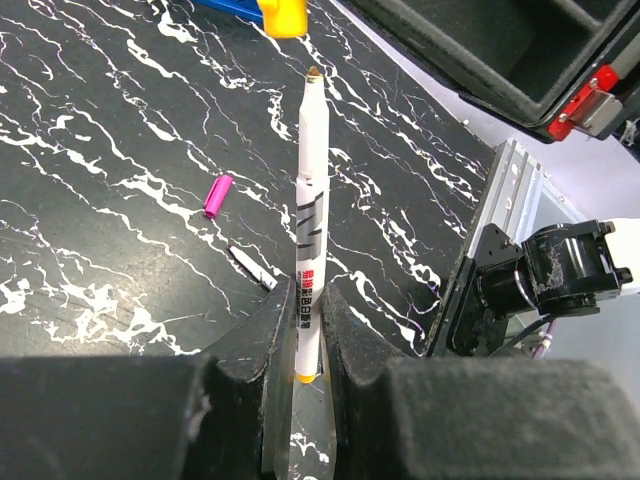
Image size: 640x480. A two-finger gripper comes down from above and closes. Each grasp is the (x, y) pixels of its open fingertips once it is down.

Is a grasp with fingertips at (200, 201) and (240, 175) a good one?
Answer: No

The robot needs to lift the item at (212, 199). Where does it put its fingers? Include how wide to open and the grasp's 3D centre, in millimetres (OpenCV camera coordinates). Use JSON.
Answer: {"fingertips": [[197, 187], [233, 206]], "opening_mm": 36, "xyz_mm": [-89, -41, 358]}

